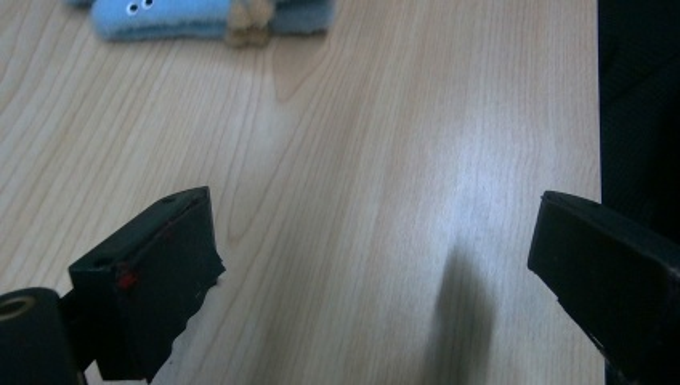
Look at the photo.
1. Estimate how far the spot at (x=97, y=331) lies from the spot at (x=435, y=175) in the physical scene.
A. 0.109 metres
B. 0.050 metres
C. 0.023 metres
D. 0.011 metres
A. 0.109 metres
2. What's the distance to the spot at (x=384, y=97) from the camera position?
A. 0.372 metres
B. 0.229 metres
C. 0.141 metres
C. 0.141 metres
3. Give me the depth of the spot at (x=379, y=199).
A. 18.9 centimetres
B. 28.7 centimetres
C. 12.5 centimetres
C. 12.5 centimetres
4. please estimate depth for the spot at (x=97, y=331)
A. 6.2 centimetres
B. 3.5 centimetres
A. 6.2 centimetres
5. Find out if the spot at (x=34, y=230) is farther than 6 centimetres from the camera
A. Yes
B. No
A. Yes
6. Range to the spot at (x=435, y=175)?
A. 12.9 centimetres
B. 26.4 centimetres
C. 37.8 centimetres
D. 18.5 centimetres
A. 12.9 centimetres
